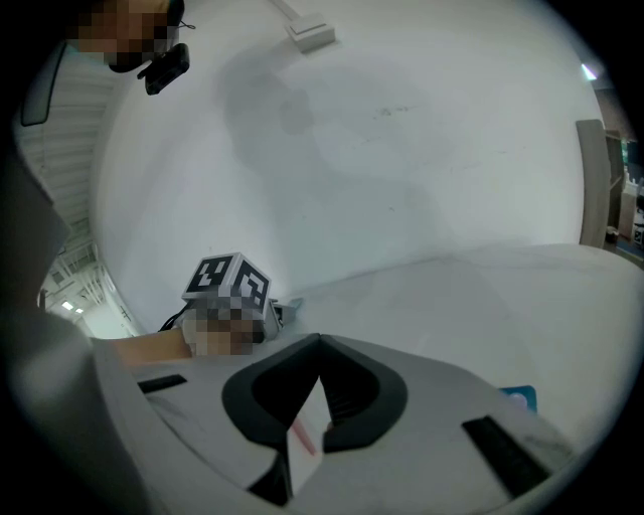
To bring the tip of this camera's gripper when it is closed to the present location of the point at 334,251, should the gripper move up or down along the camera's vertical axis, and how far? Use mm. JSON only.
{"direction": "up", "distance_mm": 65}

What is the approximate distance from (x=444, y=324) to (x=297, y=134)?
1.340ft

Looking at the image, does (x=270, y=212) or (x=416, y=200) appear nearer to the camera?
(x=416, y=200)

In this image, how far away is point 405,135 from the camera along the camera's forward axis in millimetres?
225

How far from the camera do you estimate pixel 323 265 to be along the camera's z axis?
1.164ft

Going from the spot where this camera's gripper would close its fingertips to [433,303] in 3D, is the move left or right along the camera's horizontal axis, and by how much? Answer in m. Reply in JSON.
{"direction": "right", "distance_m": 0.174}

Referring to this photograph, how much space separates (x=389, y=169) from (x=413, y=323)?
0.27 meters

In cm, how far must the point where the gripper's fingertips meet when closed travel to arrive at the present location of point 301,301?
24.9

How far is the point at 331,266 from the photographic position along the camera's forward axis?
35.1cm

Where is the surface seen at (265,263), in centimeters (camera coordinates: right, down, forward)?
(-14.8, 1.5, 38.2)

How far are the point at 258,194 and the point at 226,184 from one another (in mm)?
95

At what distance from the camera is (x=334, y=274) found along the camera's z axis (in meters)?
0.36

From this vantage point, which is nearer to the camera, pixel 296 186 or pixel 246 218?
pixel 296 186

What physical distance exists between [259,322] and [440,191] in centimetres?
39.5

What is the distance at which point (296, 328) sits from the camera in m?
0.27

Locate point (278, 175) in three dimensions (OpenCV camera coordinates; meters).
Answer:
(-0.094, -0.177, 0.297)

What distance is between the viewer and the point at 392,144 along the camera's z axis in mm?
237

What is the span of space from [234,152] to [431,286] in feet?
1.61

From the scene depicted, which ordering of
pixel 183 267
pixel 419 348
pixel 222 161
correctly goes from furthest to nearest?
pixel 183 267 → pixel 222 161 → pixel 419 348

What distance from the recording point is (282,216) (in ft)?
1.09

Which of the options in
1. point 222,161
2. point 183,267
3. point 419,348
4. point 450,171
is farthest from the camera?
point 183,267

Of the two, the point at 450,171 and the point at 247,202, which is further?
the point at 247,202

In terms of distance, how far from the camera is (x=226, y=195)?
0.33m

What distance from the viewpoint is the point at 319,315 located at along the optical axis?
279 millimetres

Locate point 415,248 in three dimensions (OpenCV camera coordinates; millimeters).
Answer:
(203, -18, 298)

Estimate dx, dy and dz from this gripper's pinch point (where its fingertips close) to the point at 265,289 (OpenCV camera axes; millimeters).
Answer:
(-69, -10, 86)

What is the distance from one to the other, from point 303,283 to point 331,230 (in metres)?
0.15
